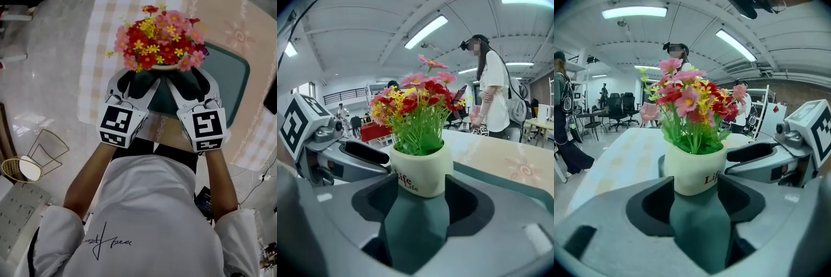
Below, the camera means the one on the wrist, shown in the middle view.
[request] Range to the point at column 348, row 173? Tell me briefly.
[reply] From the lens, the point at column 348, row 173 is about 0.079m away.
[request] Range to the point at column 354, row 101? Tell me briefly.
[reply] From the lens, the point at column 354, row 101 is about 6.402m away.
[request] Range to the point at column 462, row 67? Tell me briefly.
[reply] From the lens, the point at column 462, row 67 is about 2.980m away.
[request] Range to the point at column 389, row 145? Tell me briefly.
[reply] From the lens, the point at column 389, row 145 is about 0.364m away.
